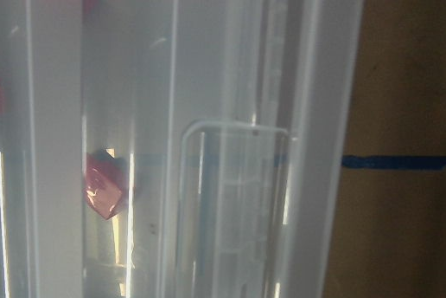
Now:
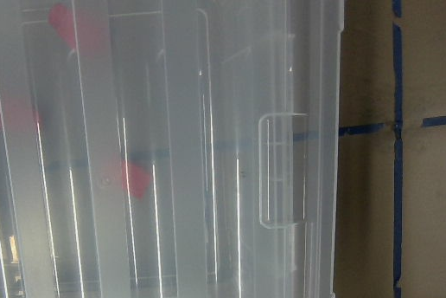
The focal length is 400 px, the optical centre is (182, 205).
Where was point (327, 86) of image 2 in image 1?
[323, 74]
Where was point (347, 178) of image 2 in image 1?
[435, 244]
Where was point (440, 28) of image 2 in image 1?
out of view
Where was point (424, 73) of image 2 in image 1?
out of view
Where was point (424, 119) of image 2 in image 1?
out of view
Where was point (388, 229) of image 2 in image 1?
out of view
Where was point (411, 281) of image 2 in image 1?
out of view
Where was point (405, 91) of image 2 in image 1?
out of view
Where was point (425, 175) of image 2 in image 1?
out of view
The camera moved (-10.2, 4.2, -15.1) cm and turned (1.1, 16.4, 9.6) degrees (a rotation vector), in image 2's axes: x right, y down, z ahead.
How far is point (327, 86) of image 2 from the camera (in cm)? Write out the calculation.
In image 1: (323, 74)
Lens distortion: small
Corrected for the turn = (323, 74) rotated by (-1.1, -16.4, -9.6) degrees = (182, 77)
Parallax in x = 182 − 327 = -145 px
Pixels from centre = 182 − 182 = 0 px
Depth = (focal length × move right − pixels from centre × move ahead) / parallax = (400 × (-10.2) − 0 × (-15.1)) / (-145) = (-4080 − 0) / (-145) = -4080 / (-145) = 28.1 cm
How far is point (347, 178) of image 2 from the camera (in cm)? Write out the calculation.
In image 1: (435, 244)
Lens distortion: small
Corrected for the turn = (435, 244) rotated by (-1.1, -16.4, -9.6) degrees = (300, 218)
Parallax in x = 300 − 347 = -47 px
Pixels from centre = 300 − 182 = 118 px
Depth = (focal length × move right − pixels from centre × move ahead) / parallax = (400 × (-10.2) − 118 × (-15.1)) / (-47) = (-4080 − (-1781.8)) / (-47) = -2298.2 / (-47) = 48.9 cm
